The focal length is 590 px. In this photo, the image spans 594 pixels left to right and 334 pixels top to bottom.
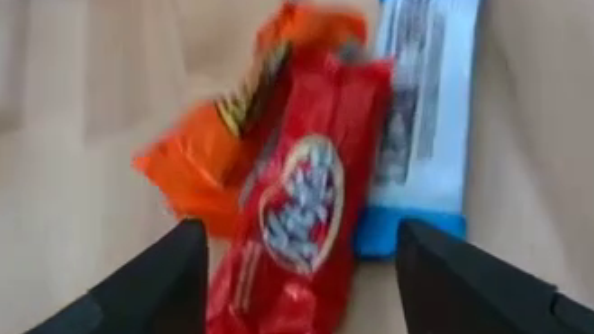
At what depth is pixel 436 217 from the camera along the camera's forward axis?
146 millimetres

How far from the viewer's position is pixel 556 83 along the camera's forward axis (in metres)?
0.161

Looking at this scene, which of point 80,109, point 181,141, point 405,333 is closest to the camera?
point 405,333

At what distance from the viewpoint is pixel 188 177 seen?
16.1cm

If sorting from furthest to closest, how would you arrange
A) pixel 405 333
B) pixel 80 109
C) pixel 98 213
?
pixel 80 109, pixel 98 213, pixel 405 333

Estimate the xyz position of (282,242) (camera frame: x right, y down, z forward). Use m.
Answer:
(-0.004, 0.019, 0.145)

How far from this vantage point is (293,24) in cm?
17.6

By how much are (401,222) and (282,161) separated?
5.0cm

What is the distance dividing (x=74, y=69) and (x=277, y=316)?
14.4 centimetres

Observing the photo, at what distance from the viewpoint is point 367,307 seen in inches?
5.85

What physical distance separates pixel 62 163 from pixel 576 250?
6.49 inches

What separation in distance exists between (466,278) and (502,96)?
0.310 feet

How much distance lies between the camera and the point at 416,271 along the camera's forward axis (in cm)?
9.8

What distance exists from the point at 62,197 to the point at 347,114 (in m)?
0.108

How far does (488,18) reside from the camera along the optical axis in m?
0.177

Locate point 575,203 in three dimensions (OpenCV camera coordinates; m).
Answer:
(0.066, 0.008, 0.145)

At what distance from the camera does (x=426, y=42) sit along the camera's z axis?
165 millimetres

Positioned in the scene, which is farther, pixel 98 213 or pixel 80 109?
pixel 80 109

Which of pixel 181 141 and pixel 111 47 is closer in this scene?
pixel 181 141

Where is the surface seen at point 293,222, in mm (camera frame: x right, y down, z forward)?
(-1, 14, 146)

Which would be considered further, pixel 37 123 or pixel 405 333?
pixel 37 123

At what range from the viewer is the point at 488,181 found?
154 mm
